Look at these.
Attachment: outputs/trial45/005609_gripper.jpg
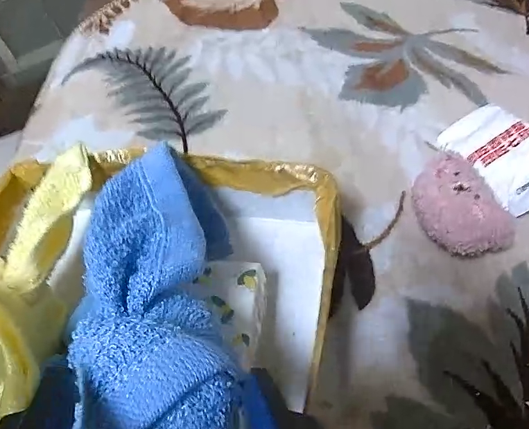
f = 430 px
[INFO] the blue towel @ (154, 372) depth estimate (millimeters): 107
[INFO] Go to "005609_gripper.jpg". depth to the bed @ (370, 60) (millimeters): 291
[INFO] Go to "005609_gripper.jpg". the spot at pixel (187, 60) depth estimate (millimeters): 324
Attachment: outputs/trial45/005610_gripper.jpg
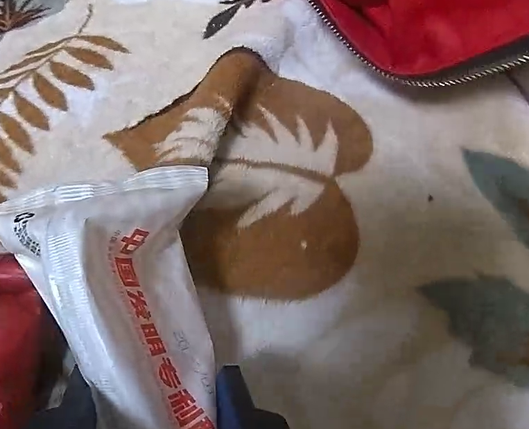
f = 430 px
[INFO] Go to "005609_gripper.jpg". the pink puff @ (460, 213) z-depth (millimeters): 183
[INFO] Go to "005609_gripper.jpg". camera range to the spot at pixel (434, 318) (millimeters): 180
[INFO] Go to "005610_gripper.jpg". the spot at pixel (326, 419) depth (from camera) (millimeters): 126
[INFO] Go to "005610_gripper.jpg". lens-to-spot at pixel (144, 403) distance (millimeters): 97
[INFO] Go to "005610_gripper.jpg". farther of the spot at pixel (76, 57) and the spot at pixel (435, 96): spot at pixel (76, 57)
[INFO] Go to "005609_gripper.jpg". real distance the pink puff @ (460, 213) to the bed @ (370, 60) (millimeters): 153
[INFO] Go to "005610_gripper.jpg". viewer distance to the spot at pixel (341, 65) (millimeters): 207
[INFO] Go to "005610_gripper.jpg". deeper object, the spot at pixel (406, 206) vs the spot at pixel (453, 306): spot at pixel (406, 206)
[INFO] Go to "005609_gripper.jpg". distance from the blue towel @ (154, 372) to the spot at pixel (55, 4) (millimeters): 1119
